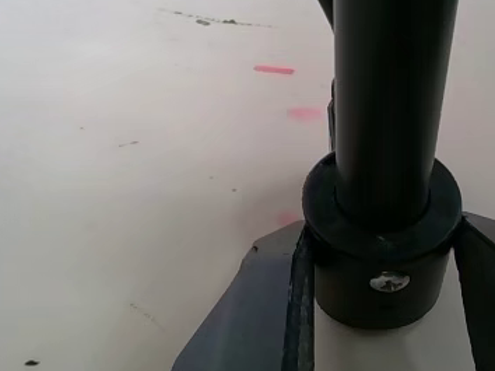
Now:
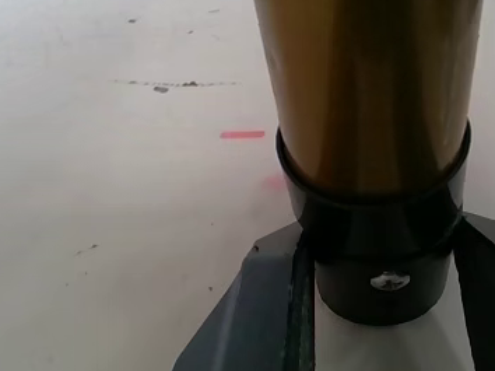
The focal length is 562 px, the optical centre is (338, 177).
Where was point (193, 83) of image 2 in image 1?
[233, 21]
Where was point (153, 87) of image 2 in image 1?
[195, 20]
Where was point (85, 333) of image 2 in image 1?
[124, 210]
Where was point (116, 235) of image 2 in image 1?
[155, 136]
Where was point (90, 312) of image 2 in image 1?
[128, 194]
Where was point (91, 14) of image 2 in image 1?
out of view
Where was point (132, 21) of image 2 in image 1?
out of view
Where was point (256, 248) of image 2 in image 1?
on the gripper
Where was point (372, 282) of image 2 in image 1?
on the gripper
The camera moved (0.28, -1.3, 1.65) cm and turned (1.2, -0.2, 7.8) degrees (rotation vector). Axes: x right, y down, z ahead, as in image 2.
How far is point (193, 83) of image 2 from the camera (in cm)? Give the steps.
Match in image 1: (233, 21)
Lens distortion: small
With the camera's turn undone = (233, 21) rotated by (-1.2, 0.2, -7.8) degrees = (216, 49)
Disparity in y = 49 - 83 = -34 px
Pixels from centre = 49 - 177 = -128 px
Depth = (focal length · move down - pixels from centre · move ahead) / disparity = (562 · (-1.3) - (-128) · 1.65) / (-34) = (-730.6 - (-211.2)) / (-34) = -519.4 / (-34) = 15.3 cm
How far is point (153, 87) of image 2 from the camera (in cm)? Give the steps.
Match in image 1: (195, 20)
Lens distortion: small
With the camera's turn undone = (195, 20) rotated by (-1.2, 0.2, -7.8) degrees = (179, 53)
Disparity in y = 53 - 87 = -34 px
Pixels from centre = 53 - 177 = -124 px
Depth = (focal length · move down - pixels from centre · move ahead) / disparity = (562 · (-1.3) - (-124) · 1.65) / (-34) = (-730.6 - (-204.6)) / (-34) = -526 / (-34) = 15.5 cm
